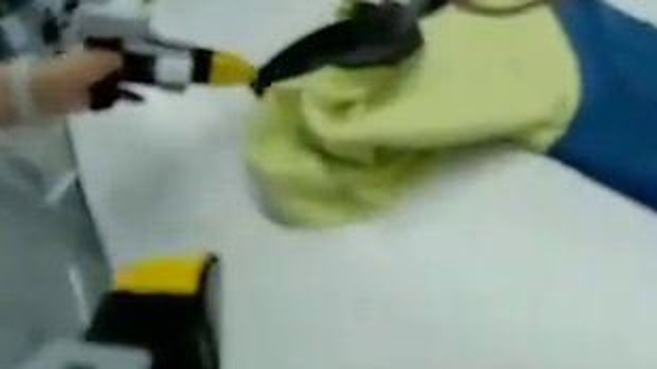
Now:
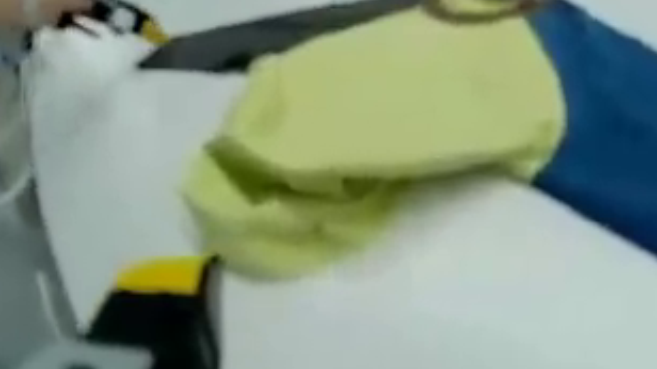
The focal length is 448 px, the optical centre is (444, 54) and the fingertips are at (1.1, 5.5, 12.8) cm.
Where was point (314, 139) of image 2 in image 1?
[349, 111]
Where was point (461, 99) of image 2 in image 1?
[485, 80]
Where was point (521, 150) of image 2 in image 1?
[538, 124]
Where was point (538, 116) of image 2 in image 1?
[555, 93]
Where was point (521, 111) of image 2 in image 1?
[539, 90]
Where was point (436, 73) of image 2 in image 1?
[463, 59]
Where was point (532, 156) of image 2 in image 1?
[548, 129]
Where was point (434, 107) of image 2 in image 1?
[459, 87]
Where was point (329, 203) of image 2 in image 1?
[359, 169]
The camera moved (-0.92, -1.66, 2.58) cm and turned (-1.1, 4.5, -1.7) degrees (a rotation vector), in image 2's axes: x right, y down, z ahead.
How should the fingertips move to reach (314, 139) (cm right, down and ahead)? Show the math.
In image 1: (349, 111)
Lens distortion: too large to triangulate
Depth by eye: about 25.2 cm
Right of the camera: about -7.6 cm
Down from the camera: about 5.0 cm
Offset = (right, down, depth) - fingertips = (-7.6, 5.0, 25.2) - (1.1, 5.5, 12.8) = (-8.7, -0.5, 12.4) cm
If I closed now, would that point be between the fingertips? no
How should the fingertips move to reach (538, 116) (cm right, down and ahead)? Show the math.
In image 1: (555, 93)
Lens distortion: small
With the camera's turn undone = (555, 93) rotated by (1.1, -4.5, 1.7) degrees = (517, 86)
Disparity in y = 86 - 116 = -30 px
Pixels from centre = 86 - 54 = 32 px
Depth = (focal length * move down - pixels from centre * move ahead) / disparity = (448 * (-1.66) - 32 * 2.58) / (-30) = (-743.68 - 82.56) / (-30) = -826.24 / (-30) = 27.5 cm
Right of the camera = (x - centre x) * depth / focal length = (538 - 444) * 27.5 / 448 = 5.8 cm
Down from the camera = (y - centre y) * depth / focal length = (116 - 54) * 27.5 / 448 = 3.8 cm
Offset = (right, down, depth) - fingertips = (5.8, 3.8, 27.5) - (1.1, 5.5, 12.8) = (4.7, -1.7, 14.7) cm
If I closed now, would that point be between the fingertips? no
